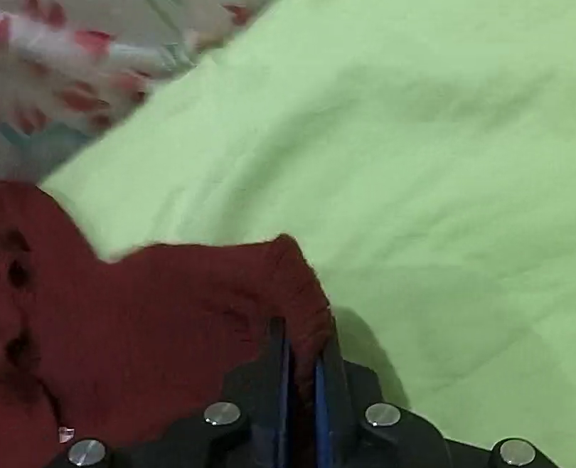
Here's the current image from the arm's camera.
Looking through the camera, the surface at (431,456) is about 0.064 meters away.
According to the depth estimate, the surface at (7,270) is 0.359 meters from the camera.
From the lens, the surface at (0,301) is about 0.346 meters away.
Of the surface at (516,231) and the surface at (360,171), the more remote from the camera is the surface at (360,171).
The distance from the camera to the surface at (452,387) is 0.126 meters.
